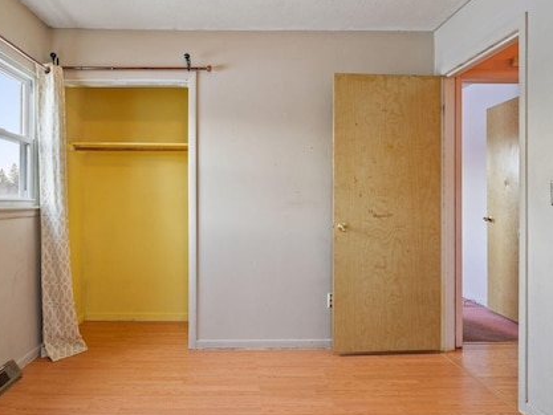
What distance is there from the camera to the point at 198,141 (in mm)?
2830

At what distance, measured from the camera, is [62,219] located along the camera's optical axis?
101 inches

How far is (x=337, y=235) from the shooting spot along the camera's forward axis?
279 centimetres

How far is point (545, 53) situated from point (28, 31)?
295 cm

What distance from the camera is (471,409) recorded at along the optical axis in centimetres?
212

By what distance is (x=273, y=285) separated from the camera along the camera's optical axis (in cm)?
289

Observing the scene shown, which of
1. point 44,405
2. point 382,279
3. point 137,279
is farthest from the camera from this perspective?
point 137,279

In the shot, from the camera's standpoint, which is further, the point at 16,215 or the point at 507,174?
the point at 507,174

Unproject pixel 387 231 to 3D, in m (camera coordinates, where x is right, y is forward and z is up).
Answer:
(0.76, 2.83, -0.17)

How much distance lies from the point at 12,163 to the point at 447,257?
303cm

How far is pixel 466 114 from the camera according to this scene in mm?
4593

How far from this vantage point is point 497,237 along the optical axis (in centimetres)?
391

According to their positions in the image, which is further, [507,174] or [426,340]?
[507,174]

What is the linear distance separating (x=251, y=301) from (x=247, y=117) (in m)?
1.35

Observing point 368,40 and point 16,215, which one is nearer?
point 16,215

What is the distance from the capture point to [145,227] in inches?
137

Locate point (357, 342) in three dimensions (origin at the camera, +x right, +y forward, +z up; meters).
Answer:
(0.55, 2.77, -0.94)

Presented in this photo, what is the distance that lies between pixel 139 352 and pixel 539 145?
269 centimetres

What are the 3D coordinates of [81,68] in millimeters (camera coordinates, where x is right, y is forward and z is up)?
(-1412, 2720, 1003)

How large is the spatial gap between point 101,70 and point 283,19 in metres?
1.34

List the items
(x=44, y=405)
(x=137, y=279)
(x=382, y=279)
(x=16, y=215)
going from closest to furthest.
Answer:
(x=44, y=405), (x=16, y=215), (x=382, y=279), (x=137, y=279)

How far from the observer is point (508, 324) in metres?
3.65

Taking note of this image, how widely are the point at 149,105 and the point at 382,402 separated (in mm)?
2937
